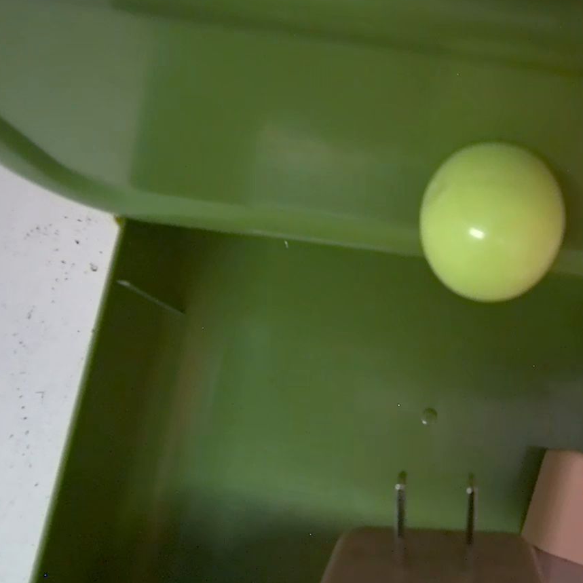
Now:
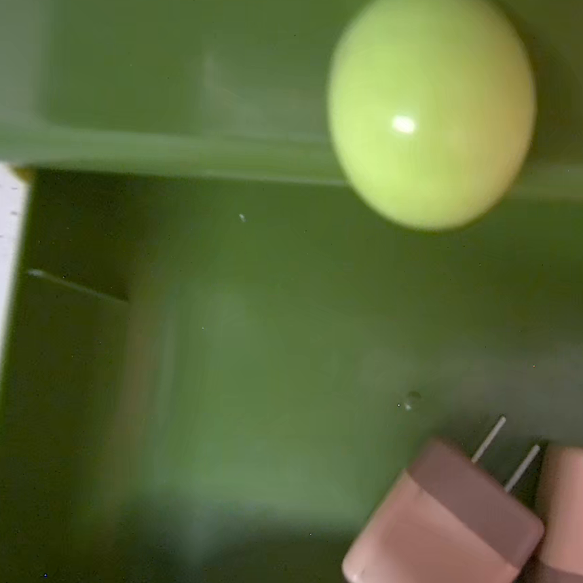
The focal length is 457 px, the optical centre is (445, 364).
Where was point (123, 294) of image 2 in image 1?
[183, 311]
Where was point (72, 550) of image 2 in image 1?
[119, 534]
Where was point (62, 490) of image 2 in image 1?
[119, 477]
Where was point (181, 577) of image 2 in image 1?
[210, 568]
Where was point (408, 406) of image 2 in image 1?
[424, 421]
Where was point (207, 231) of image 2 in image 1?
[258, 262]
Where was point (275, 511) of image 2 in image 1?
[300, 512]
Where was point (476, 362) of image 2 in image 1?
[485, 391]
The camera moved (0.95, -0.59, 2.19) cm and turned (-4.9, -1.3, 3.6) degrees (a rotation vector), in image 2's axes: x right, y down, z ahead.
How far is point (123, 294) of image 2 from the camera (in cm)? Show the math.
In image 1: (183, 311)
Lens distortion: small
Corrected for the turn = (183, 311) rotated by (4.9, 1.3, -3.6) degrees = (190, 288)
Parallax in x = 190 - 123 = 67 px
Pixels from centre = 190 - 445 = -255 px
Depth = (focal length * move right - pixels from centre * move ahead) / parallax = (457 * 0.95 - (-255) * 2.19) / 67 = (434.15 - (-558.45)) / 67 = 992.6 / 67 = 14.8 cm
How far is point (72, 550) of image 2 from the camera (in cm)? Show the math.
In image 1: (119, 534)
Lens distortion: small, but non-square pixels can throw off triangulation
Depth: about 13.4 cm
